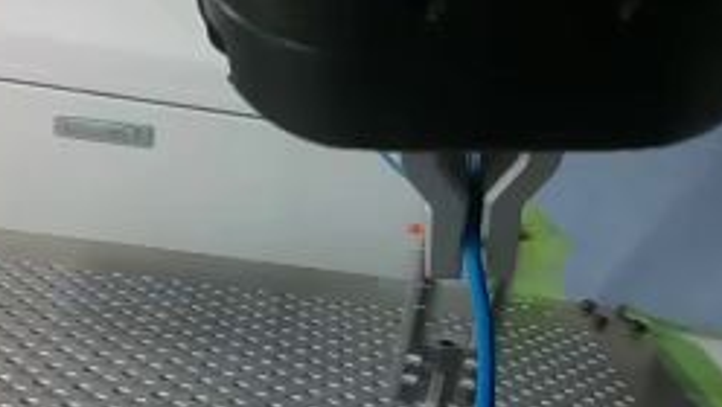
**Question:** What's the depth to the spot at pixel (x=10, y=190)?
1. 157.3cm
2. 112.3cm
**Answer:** 2.

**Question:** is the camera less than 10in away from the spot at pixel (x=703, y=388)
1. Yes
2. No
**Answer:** 2.

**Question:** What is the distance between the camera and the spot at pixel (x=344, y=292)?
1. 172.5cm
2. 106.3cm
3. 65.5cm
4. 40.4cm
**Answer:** 3.

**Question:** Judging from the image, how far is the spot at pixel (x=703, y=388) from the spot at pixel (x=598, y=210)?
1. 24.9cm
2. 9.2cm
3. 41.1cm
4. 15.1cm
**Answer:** 3.

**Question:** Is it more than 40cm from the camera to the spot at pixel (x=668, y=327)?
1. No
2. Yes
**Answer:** 2.

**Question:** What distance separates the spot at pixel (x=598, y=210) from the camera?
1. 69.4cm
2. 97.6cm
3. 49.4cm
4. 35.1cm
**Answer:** 2.

